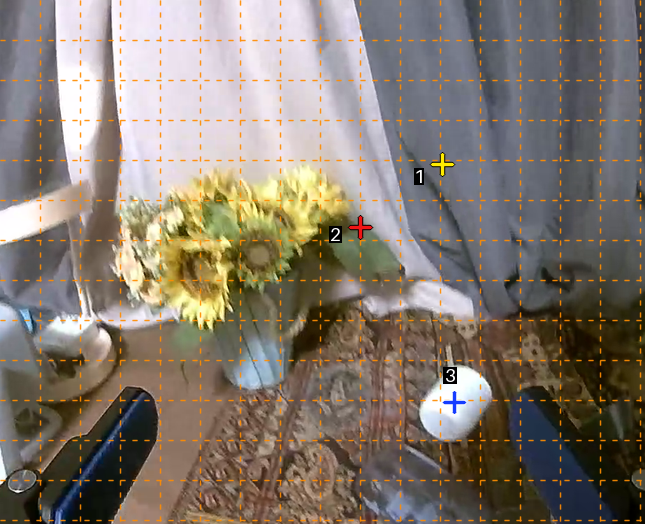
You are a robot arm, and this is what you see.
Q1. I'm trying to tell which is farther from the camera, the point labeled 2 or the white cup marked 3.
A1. The more distant is the point labeled 2.

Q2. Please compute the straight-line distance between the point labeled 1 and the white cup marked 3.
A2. Around 11.2 inches, point to point.

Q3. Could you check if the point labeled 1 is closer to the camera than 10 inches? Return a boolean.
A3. false

